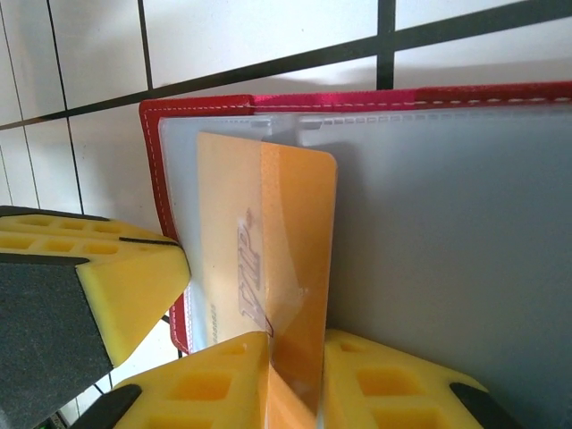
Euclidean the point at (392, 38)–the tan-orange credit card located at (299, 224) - 1.7 in.
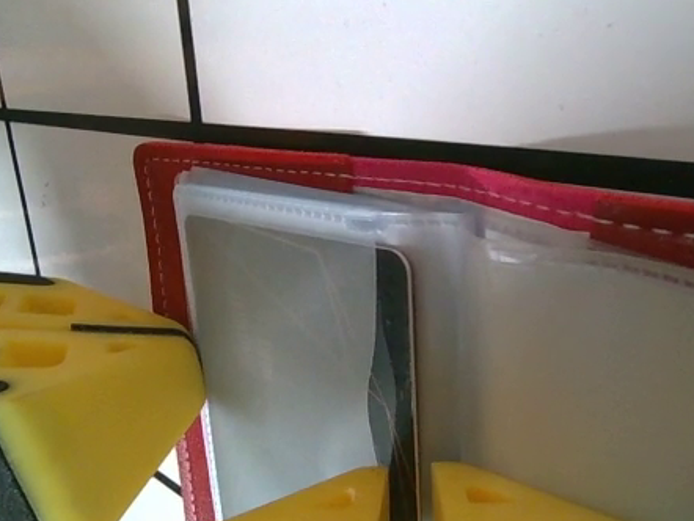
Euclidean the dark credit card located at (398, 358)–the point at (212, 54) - 2.7 in.
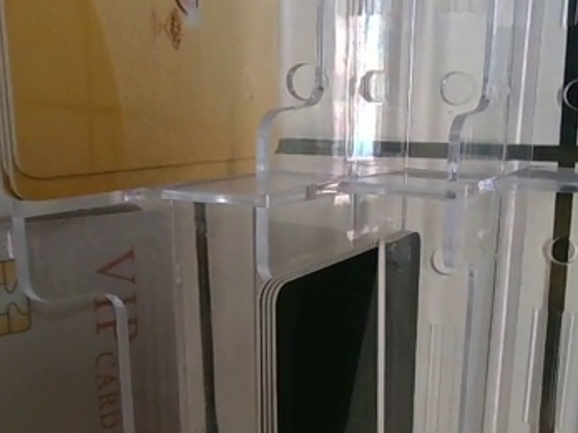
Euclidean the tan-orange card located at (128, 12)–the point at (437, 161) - 3.5 in.
